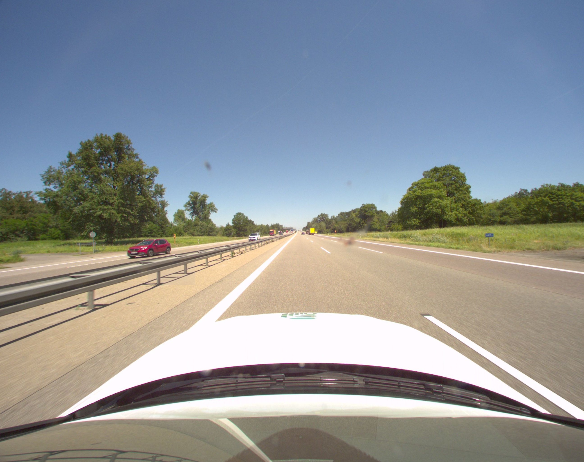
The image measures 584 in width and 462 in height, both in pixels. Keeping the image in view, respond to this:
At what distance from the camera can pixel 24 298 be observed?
3.28 meters

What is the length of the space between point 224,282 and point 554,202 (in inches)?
4151

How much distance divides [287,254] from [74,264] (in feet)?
52.0

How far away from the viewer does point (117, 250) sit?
3215 centimetres

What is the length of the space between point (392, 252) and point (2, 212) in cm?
12255

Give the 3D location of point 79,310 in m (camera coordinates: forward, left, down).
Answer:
(4.54, 4.50, 1.66)

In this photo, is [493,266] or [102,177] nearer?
[493,266]

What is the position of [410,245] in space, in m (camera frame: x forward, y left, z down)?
(22.72, -11.94, 1.61)

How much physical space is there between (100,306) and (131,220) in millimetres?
46203

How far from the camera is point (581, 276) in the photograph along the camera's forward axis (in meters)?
7.01

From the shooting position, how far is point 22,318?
419 centimetres

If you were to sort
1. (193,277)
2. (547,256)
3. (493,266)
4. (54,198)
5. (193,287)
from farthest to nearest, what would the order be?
(54,198) > (547,256) > (493,266) > (193,277) > (193,287)

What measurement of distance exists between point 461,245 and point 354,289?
1744 centimetres

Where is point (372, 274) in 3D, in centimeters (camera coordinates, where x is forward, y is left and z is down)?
(768, -270, 156)

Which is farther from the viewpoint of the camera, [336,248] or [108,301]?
[336,248]

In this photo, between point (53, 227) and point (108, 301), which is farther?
point (53, 227)

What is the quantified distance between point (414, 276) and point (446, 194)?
61.3 metres

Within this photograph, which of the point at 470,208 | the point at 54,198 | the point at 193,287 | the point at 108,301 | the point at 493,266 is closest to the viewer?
the point at 108,301

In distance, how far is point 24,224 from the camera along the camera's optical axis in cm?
7332

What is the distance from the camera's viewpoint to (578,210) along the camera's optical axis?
66402 millimetres

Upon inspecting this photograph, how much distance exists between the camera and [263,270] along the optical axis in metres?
8.85

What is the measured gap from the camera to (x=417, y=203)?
4939 centimetres

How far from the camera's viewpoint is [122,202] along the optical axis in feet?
137
